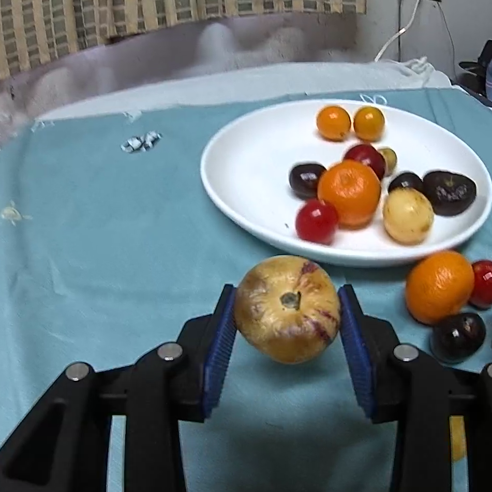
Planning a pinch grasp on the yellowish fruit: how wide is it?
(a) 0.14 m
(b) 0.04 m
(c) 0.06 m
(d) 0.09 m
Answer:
b
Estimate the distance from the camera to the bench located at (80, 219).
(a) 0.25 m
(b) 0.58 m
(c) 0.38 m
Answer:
a
